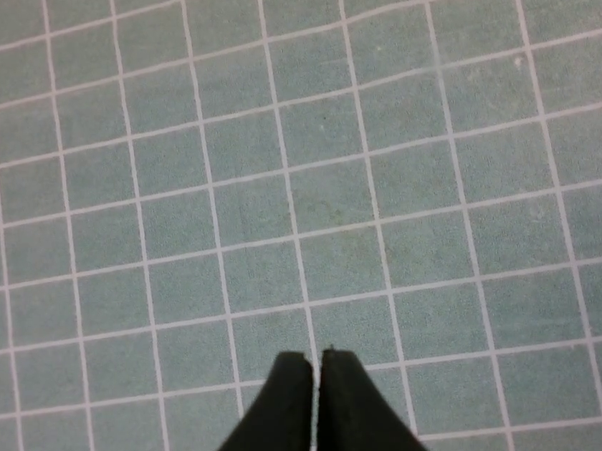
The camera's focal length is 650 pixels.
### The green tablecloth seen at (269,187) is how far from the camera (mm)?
About 377 mm.

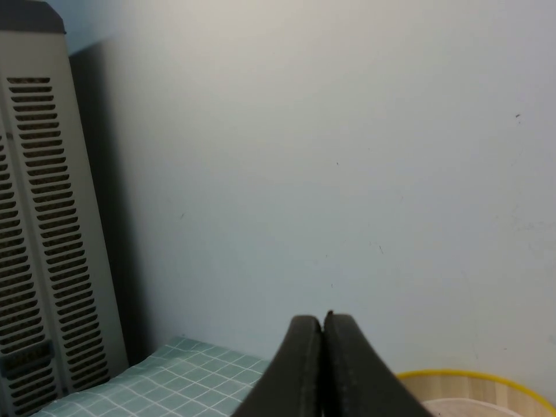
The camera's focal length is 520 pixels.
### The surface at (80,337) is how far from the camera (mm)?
About 1116 mm.

